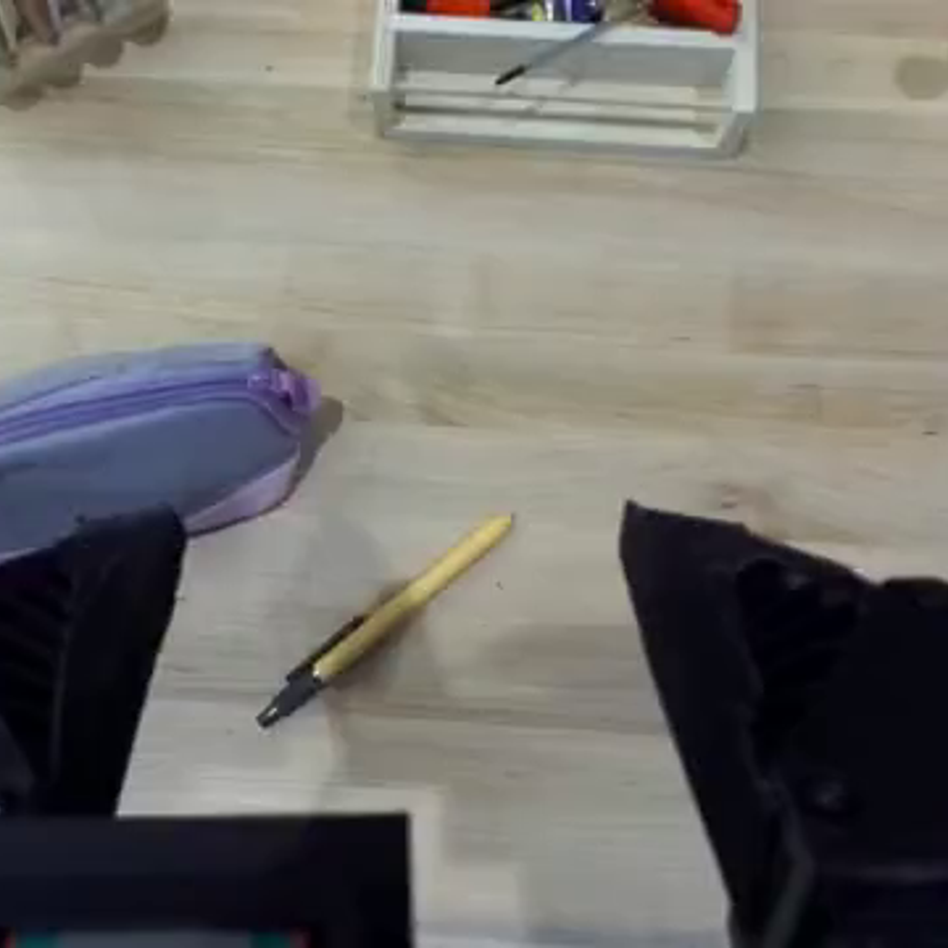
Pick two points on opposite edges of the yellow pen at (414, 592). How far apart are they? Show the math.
Real span ≈ 14.5 cm
Endpoints: (258, 717), (509, 517)
Span in pixels = √((509 - 258)² + (717 - 517)²) = 321 px
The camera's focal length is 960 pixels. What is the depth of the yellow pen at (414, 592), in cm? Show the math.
Distance = focal length · real span / span in pixels = 960 · 14.5 / 321 = 43.4 cm
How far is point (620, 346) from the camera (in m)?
0.470
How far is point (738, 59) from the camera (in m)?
0.459
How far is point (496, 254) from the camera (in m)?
0.484
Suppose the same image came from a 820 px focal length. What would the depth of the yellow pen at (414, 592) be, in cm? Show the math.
Distance = focal length · real span / span in pixels = 820 · 14.5 / 321 = 37.0 cm
